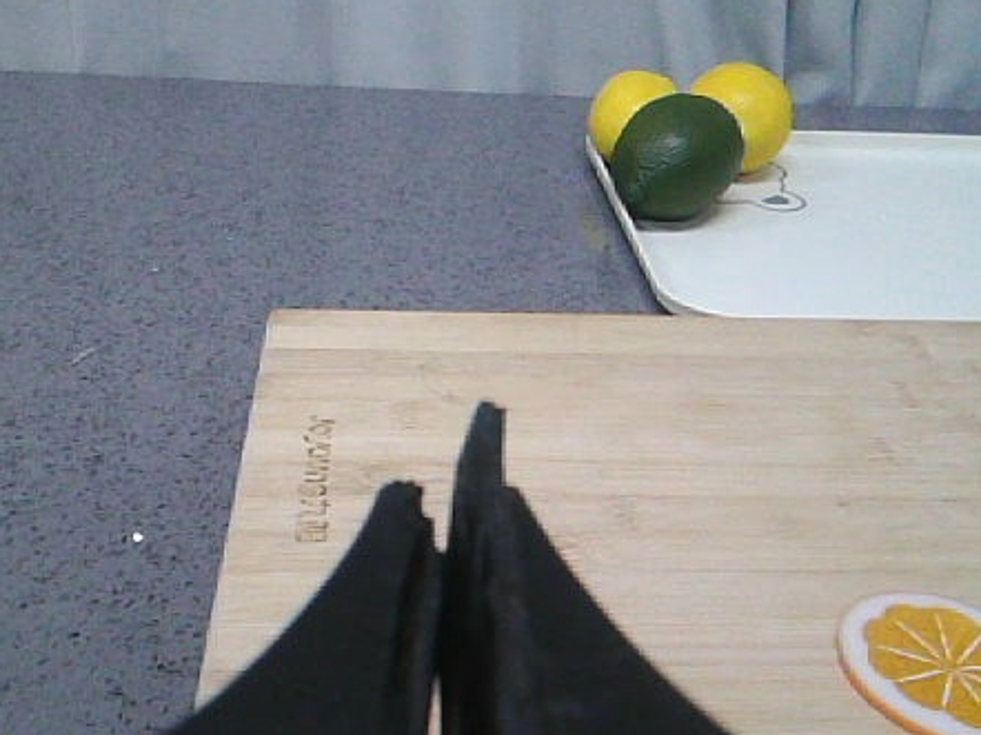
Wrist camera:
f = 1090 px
Suppose the picture is rotated 270 degrees clockwise. Is the lemon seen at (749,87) then in the bottom or top half?
A. bottom
B. top
Answer: B
If the photo were rotated 360 degrees, which side would the lemon end up on, left or right?
A. left
B. right
Answer: B
If the wooden cutting board seen at (737,476) were pushed directly toward the centre of the photo, which way would it move in the image, right or left?
A. right
B. left
Answer: B
